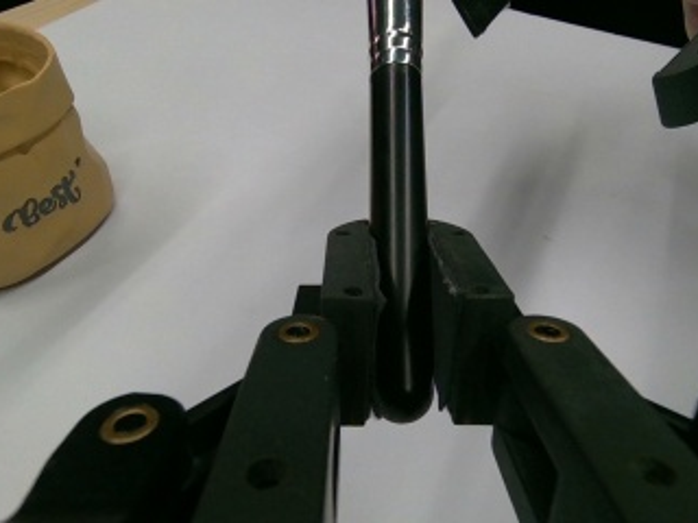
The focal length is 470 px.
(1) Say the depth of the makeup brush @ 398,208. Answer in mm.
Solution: 99 mm.
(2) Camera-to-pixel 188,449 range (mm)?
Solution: 62 mm.
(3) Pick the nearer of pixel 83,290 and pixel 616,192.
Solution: Pixel 83,290.
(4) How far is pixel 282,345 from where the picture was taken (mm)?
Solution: 68 mm.
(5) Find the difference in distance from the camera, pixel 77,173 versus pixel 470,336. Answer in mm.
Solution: 121 mm.
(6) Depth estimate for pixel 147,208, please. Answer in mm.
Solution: 237 mm.
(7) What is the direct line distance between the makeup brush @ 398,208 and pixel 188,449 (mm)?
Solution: 60 mm.
